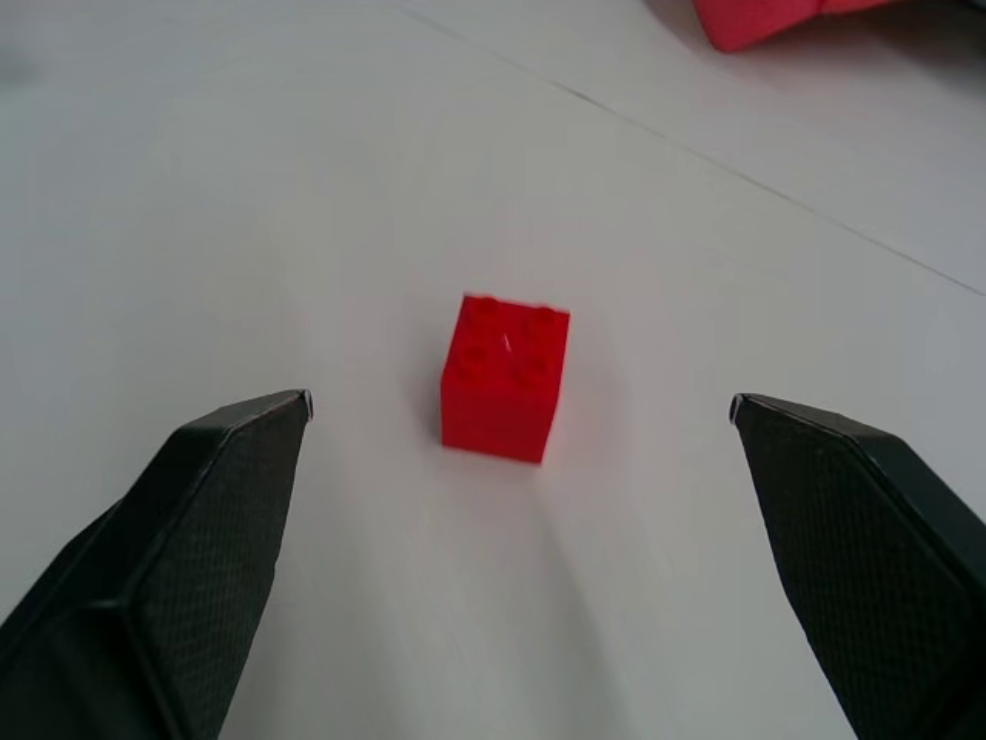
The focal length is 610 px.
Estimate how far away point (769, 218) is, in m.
0.26
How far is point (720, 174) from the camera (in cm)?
27.5
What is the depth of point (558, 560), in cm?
16.5
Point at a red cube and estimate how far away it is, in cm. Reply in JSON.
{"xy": [501, 378], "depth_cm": 15.9}
